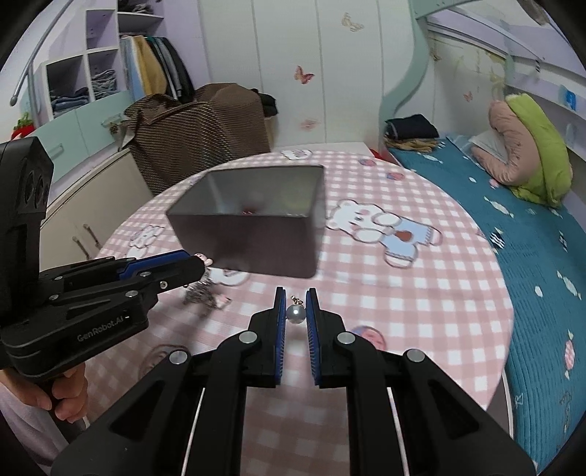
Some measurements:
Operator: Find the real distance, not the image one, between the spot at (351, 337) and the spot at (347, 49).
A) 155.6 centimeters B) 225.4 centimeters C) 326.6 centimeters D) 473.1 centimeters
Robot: A) 155.6 centimeters
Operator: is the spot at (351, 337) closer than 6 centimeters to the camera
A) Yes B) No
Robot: B) No
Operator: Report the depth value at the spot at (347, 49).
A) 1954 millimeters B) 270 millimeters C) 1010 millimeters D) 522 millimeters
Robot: C) 1010 millimeters
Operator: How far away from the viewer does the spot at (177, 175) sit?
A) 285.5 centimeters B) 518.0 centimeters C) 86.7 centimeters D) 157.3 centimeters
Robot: C) 86.7 centimeters
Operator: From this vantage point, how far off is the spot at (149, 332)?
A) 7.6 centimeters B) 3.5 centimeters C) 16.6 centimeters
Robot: C) 16.6 centimeters
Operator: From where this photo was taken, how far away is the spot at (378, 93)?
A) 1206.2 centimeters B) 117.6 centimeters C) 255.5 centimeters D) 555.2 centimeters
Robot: B) 117.6 centimeters
